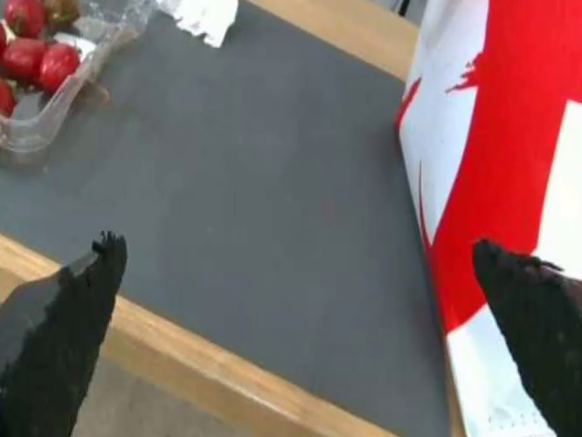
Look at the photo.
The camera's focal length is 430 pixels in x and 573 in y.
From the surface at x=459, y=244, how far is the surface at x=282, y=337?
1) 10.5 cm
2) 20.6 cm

1) 10.5 cm

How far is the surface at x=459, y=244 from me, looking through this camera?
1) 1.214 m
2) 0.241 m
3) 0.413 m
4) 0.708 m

2) 0.241 m

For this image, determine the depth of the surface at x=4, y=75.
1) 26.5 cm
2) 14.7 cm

1) 26.5 cm

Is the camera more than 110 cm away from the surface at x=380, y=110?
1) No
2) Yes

1) No

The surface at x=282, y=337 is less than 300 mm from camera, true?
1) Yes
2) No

1) Yes

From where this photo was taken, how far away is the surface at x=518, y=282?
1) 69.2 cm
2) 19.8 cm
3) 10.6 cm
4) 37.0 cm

3) 10.6 cm

